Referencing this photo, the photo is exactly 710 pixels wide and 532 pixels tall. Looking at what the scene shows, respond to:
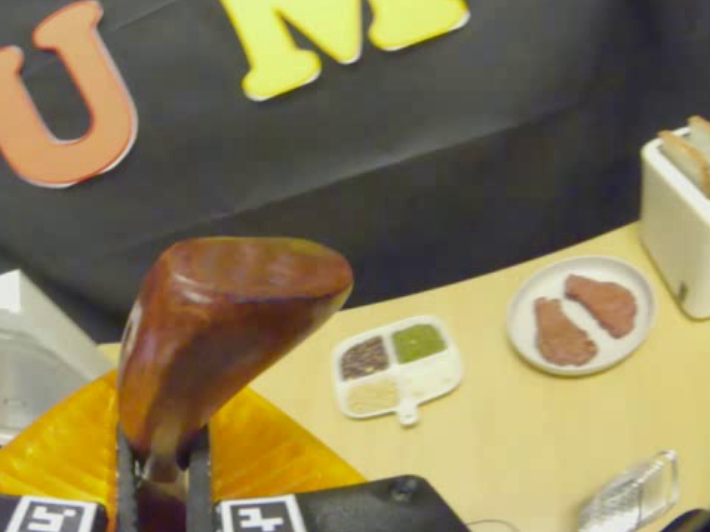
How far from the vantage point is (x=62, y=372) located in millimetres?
334

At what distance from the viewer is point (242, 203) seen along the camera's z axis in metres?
0.746

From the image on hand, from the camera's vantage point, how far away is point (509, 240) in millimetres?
811

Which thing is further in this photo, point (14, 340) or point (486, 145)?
point (486, 145)

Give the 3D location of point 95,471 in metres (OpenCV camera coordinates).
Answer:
(-0.048, 0.053, 0.083)

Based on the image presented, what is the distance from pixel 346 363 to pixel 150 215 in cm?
42.5

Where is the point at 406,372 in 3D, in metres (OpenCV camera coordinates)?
(0.078, 0.158, 0.622)

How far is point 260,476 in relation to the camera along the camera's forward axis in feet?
0.313

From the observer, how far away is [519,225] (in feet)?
2.616

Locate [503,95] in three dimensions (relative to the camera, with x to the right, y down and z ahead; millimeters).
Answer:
(250, -270, 676)

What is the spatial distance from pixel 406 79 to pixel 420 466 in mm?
577

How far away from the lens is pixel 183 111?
25.90 inches

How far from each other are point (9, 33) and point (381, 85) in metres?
0.612

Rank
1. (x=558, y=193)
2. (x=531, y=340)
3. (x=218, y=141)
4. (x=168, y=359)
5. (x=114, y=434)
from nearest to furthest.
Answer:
(x=168, y=359)
(x=114, y=434)
(x=531, y=340)
(x=218, y=141)
(x=558, y=193)

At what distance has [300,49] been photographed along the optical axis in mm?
629

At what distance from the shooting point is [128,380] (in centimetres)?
8.5

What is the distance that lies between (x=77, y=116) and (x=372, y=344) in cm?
61.4

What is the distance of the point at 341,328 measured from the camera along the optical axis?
74.2 centimetres

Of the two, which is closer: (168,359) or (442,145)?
(168,359)

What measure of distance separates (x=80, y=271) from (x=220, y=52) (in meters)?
0.526

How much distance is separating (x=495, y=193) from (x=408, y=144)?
0.178m

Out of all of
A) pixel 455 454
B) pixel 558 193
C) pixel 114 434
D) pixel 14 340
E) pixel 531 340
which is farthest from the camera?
pixel 558 193

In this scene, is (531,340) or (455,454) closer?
(455,454)
